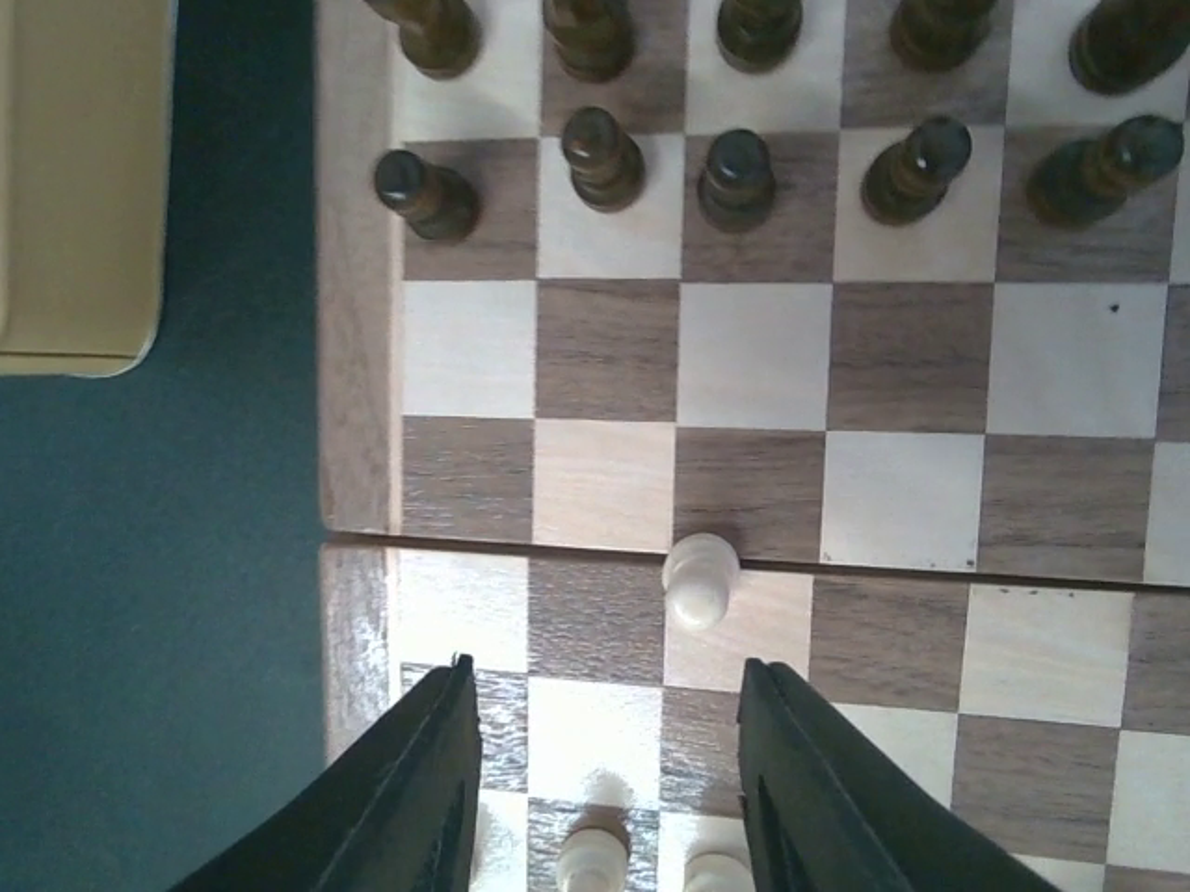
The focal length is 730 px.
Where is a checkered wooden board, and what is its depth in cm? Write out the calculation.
Pixel: (952, 391)
Edge pixels: (754, 77), (754, 556)
Size in pixels = 556 - 77 = 479 px
Physical size ≈ 9.8 cm
Distance = focal length * physical size / size in pixels = 730 * 9.8 / 479 = 14.9 cm
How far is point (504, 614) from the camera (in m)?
0.164
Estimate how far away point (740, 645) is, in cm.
15.6
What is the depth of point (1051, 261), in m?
0.139
